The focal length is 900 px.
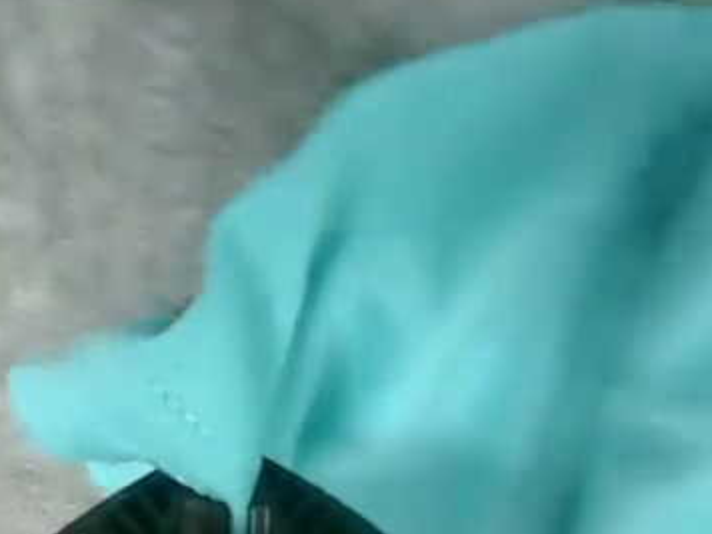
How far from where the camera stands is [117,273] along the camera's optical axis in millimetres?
138

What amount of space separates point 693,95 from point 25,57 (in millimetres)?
86

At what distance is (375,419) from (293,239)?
32mm

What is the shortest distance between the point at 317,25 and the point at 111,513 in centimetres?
6.7

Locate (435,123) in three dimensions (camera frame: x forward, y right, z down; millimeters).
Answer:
(115, 10, -18)

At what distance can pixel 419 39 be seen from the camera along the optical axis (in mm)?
116

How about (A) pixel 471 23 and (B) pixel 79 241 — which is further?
(B) pixel 79 241

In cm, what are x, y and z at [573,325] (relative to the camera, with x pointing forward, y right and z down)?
(12.8, 3.0, 0.8)

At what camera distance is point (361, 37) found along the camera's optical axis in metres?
0.117

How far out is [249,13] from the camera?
0.382ft

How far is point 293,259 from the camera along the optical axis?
0.403 feet

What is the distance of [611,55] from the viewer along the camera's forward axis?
4.38 inches

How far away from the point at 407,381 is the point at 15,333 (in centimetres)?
6.6

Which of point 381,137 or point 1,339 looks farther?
point 1,339

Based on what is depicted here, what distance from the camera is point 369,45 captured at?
11.7 cm

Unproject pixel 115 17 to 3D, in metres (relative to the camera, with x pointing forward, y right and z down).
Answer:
(0.118, -0.031, -0.033)

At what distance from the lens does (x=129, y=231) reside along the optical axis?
0.134 m

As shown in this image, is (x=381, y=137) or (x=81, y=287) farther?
(x=81, y=287)

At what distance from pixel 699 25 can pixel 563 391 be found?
2.05 inches

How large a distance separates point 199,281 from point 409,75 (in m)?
0.043

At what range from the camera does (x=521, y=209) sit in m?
0.120
